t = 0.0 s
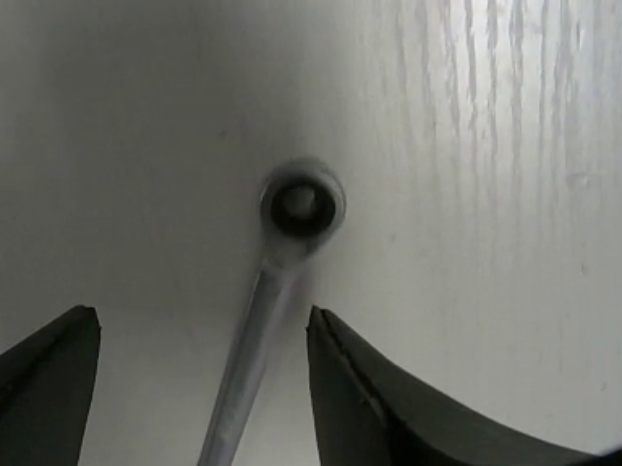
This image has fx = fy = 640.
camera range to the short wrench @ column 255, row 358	18.9 cm
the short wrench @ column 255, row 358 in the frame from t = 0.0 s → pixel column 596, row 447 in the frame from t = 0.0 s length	10.8 cm
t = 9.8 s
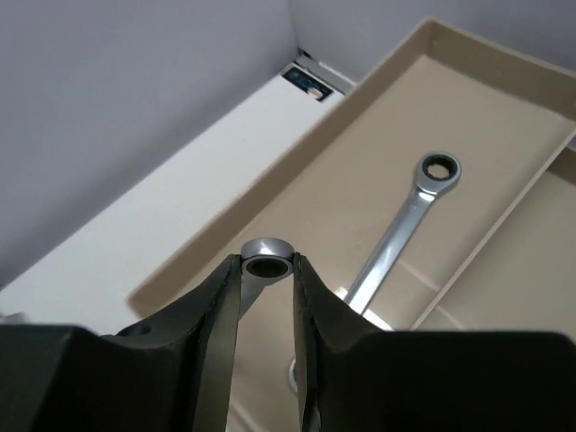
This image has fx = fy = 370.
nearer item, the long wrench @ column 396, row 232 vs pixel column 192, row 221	the long wrench @ column 396, row 232
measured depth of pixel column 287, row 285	29.5 cm
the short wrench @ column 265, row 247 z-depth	13.8 cm
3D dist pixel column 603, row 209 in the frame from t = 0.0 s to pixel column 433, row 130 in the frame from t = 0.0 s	4.9 cm
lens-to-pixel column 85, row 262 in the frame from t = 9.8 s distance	57.2 cm
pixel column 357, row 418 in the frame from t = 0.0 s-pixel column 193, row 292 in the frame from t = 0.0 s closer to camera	pixel column 357, row 418 in the frame from t = 0.0 s
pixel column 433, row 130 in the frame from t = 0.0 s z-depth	16.3 cm
